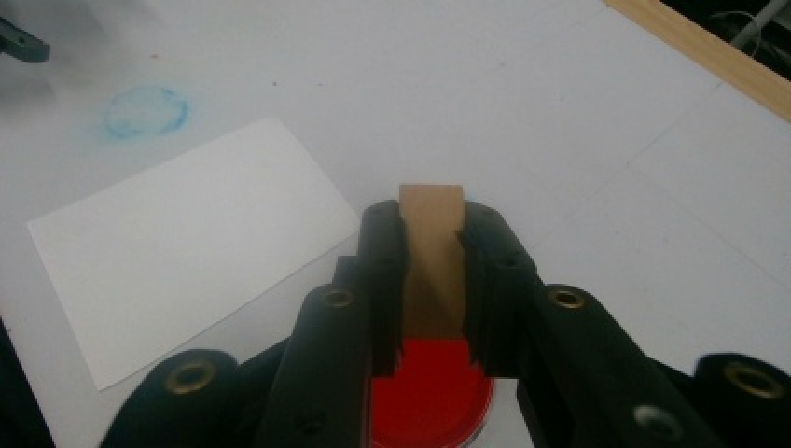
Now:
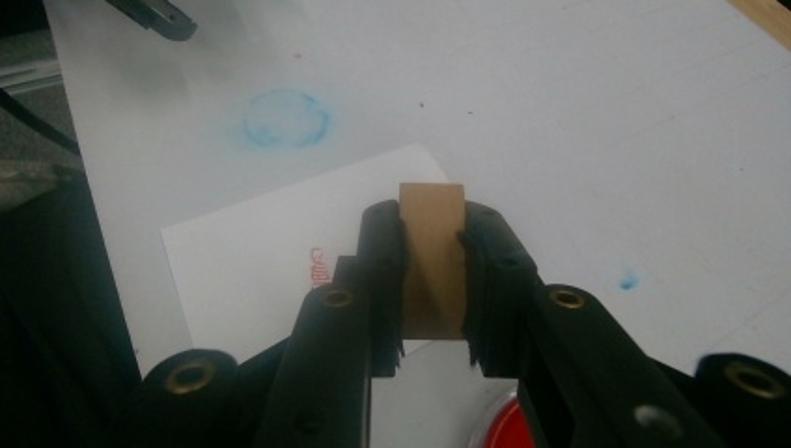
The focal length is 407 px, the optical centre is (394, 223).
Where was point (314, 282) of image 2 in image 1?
[179, 245]
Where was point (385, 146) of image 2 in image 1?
[242, 123]
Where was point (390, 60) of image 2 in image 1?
[244, 50]
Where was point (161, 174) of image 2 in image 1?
[23, 176]
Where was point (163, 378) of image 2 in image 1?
on the gripper
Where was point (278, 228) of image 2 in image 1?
[143, 206]
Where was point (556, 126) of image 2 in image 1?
[400, 84]
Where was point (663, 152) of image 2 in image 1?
[496, 93]
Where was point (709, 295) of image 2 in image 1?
[538, 202]
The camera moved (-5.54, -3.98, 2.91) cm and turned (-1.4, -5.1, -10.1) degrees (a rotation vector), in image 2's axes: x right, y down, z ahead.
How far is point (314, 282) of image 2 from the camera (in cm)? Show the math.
Match in image 1: (179, 245)
Lens distortion: small
Corrected for the turn = (179, 245) rotated by (1.4, 5.1, 10.1) degrees = (224, 201)
Shift in x = 224 − 314 = -90 px
Pixels from centre = 224 − 394 = -170 px
Depth = (focal length × move right − pixels from centre × move ahead) / shift = (407 × (-5.54) − (-170) × 2.91) / (-90) = (-2254.78 − (-494.7)) / (-90) = -1760.08 / (-90) = 19.6 cm
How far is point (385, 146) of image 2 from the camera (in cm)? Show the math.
Match in image 1: (242, 123)
Lens distortion: small
Corrected for the turn = (242, 123) rotated by (1.4, 5.1, 10.1) degrees = (301, 94)
Shift in x = 301 − 385 = -84 px
Pixels from centre = 301 − 394 = -93 px
Depth = (focal length × move right − pixels from centre × move ahead) / shift = (407 × (-5.54) − (-93) × 2.91) / (-84) = (-2254.78 − (-270.63)) / (-84) = -1984.15 / (-84) = 23.6 cm
